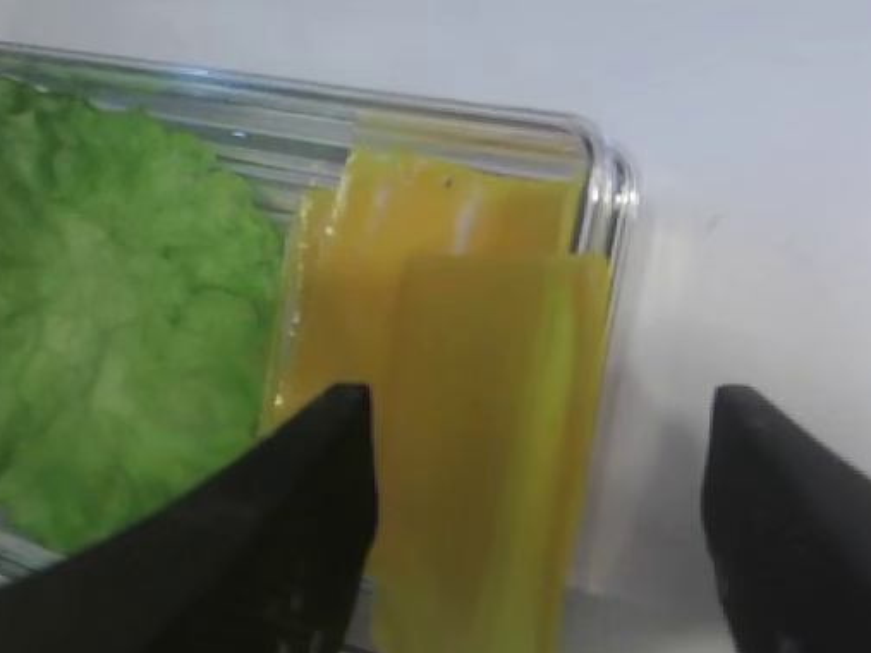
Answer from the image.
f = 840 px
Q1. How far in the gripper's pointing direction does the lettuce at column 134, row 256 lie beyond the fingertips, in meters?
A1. 0.109m forward.

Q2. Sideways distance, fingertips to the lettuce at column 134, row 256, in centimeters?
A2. Probably 10.8cm to the left.

